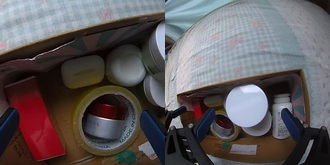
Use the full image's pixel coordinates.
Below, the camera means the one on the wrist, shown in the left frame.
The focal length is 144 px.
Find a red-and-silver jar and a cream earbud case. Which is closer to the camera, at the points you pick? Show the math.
Red-and-silver jar: at (105, 121), depth ≈ 15.9 cm
Cream earbud case: at (81, 72), depth ≈ 18.7 cm
Depths: 15.9 < 18.7
Closer: red-and-silver jar
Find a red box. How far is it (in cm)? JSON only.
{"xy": [36, 119], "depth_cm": 15.4}
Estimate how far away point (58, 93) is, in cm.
19.8
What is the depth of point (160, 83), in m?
0.164
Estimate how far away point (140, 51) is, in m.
0.177
